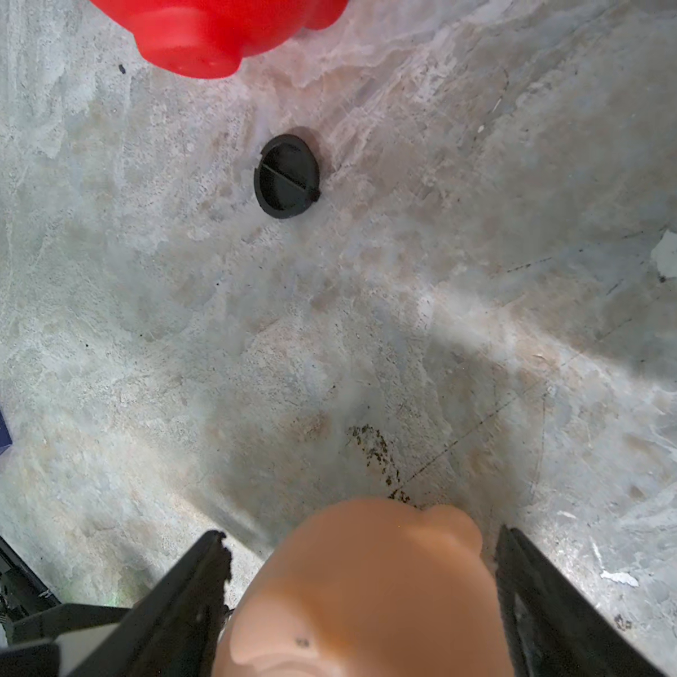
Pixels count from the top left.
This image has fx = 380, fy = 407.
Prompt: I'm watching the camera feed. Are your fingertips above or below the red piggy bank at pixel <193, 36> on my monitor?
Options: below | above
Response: below

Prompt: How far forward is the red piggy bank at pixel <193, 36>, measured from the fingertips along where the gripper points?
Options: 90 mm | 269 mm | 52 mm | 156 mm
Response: 90 mm

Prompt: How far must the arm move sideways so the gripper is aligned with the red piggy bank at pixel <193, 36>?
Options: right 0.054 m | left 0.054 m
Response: left 0.054 m

